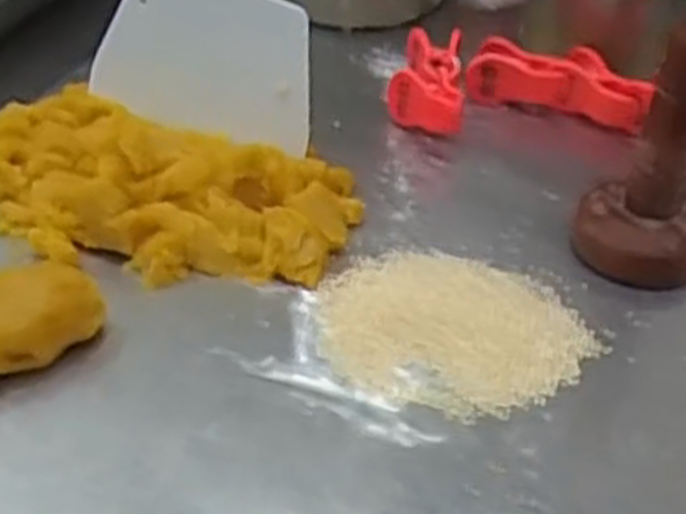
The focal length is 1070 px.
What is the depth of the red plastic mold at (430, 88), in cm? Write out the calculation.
Edges: (420, 27), (421, 133)
Physical span ≈ 6.2 cm
Apparent span = √((421 - 420)² + (133 - 27)²) = 106 px
Distance = focal length · physical span / apparent span = 1070 · 6.2 / 106 = 62.6 cm
